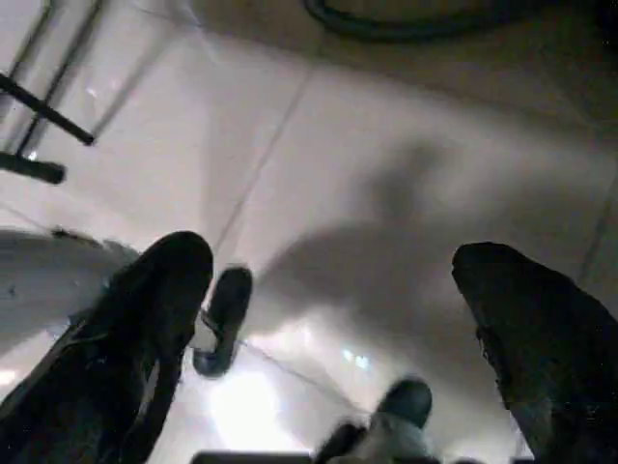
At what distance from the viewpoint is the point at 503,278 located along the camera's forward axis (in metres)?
0.08

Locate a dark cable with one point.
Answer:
(415, 30)

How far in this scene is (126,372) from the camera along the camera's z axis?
0.06 meters

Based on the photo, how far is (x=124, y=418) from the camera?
0.06 m

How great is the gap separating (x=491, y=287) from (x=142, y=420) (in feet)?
0.24

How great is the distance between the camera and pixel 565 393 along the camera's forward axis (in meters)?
0.06

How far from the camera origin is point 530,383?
0.07 meters

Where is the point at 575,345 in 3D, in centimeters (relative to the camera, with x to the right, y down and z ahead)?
(4.4, 1.8, 6.3)

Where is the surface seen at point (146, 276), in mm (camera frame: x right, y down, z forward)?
(-32, 9, 77)

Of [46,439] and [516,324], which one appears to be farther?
[516,324]

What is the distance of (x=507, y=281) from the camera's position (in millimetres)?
79

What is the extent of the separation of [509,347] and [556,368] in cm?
1.2

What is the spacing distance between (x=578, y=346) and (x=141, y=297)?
0.08m

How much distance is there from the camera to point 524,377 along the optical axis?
2.83 inches

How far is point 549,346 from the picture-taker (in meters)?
0.07

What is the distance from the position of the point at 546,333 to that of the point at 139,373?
71mm
